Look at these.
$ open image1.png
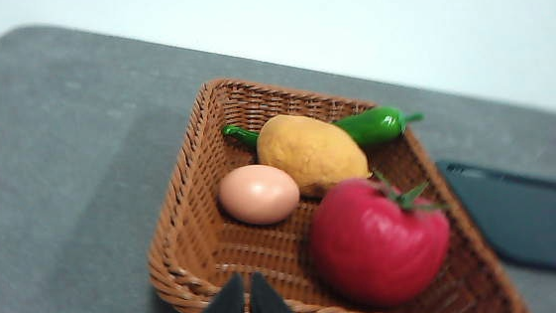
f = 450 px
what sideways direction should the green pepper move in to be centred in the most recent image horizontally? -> Left
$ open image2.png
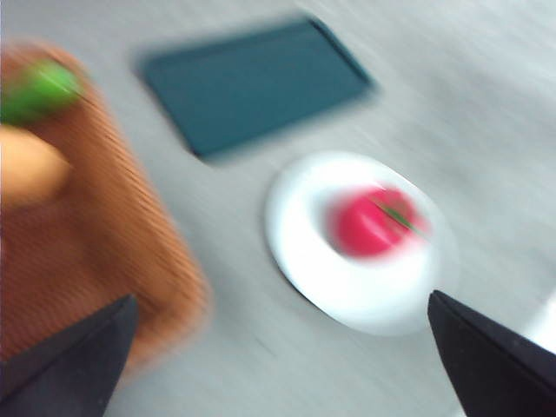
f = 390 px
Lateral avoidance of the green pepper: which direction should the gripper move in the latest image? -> Right
